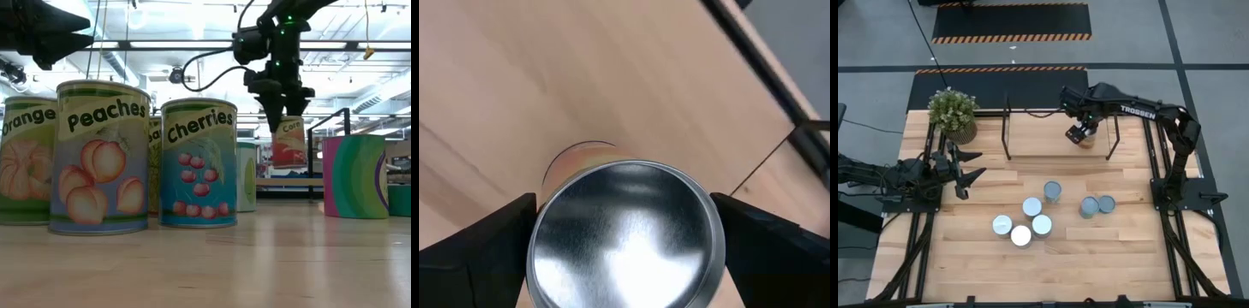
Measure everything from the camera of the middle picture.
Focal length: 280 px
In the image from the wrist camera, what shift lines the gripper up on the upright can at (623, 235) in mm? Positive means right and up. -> (-3, -1)
